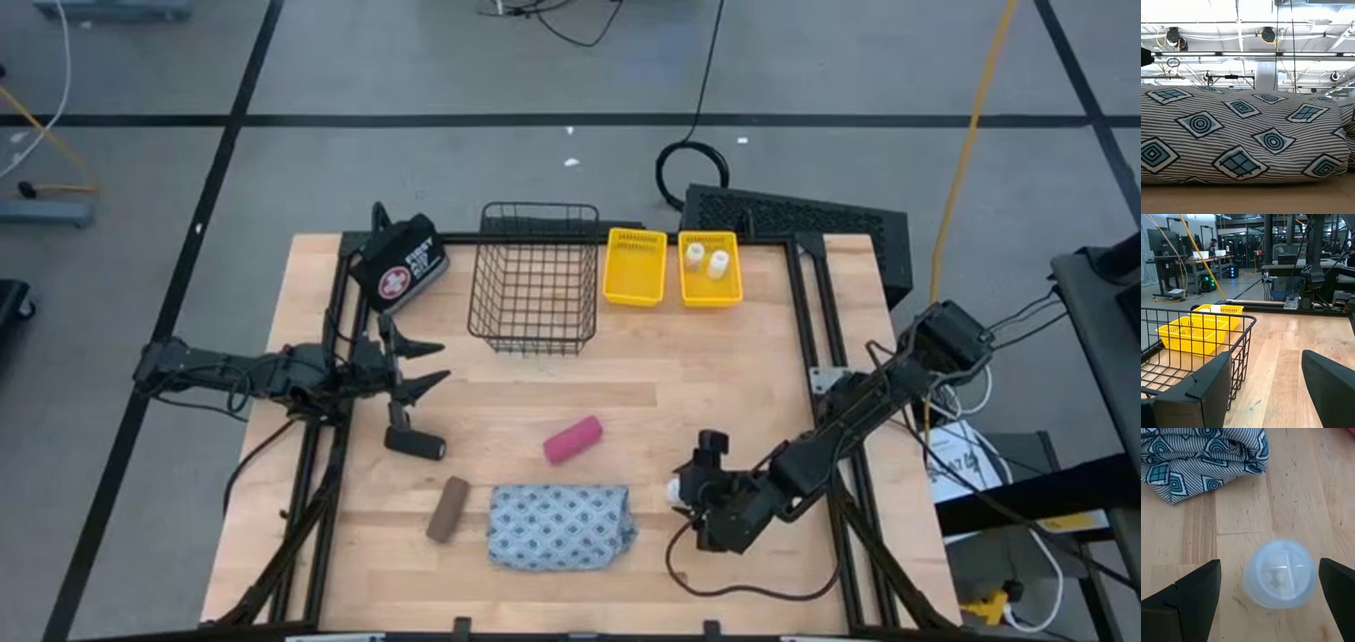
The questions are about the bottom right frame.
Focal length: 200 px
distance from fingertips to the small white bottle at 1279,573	20mm
